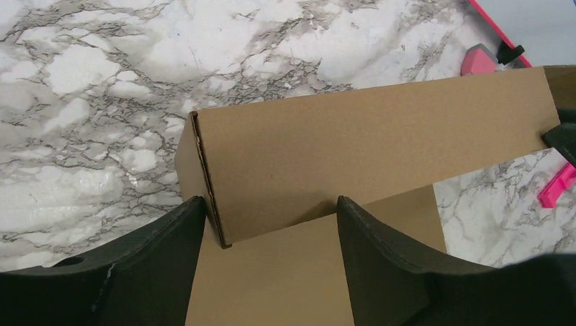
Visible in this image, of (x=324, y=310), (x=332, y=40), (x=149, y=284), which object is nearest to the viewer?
(x=149, y=284)

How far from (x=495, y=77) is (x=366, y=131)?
115mm

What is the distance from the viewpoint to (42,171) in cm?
25.9

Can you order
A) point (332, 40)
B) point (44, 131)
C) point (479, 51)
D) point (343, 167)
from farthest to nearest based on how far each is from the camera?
point (479, 51)
point (332, 40)
point (44, 131)
point (343, 167)

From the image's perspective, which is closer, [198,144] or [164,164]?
[198,144]

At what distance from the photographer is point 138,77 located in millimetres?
294

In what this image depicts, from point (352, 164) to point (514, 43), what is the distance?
1.555 ft

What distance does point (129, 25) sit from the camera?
29.4 cm

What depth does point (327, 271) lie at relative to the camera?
1.128 feet

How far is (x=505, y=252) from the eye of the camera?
467 millimetres

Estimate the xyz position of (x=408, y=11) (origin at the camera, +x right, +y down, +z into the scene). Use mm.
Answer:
(167, -210, 430)

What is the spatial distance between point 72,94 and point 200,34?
13.3cm

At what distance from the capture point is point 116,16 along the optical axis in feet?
0.953

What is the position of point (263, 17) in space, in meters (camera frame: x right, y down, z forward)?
(-0.027, -0.164, 0.347)

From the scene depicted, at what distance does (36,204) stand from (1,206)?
0.023 metres

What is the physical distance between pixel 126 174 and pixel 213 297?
0.143 metres

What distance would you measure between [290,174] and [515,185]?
493mm

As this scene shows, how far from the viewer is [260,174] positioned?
0.144 metres

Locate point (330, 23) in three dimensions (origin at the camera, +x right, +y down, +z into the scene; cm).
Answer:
(5.2, -17.2, 38.0)

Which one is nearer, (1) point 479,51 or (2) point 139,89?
(2) point 139,89

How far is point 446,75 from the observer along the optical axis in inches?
17.62

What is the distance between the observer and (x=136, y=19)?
0.297m

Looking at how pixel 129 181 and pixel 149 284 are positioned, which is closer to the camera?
pixel 149 284
